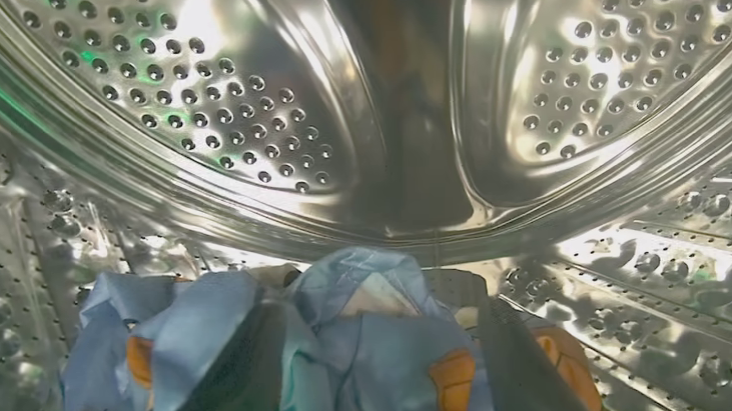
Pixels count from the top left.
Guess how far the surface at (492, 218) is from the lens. roughly 30.0 cm
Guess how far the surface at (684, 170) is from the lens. roughly 24.8 cm
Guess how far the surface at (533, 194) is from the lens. roughly 29.1 cm
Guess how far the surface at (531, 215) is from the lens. roughly 29.4 cm
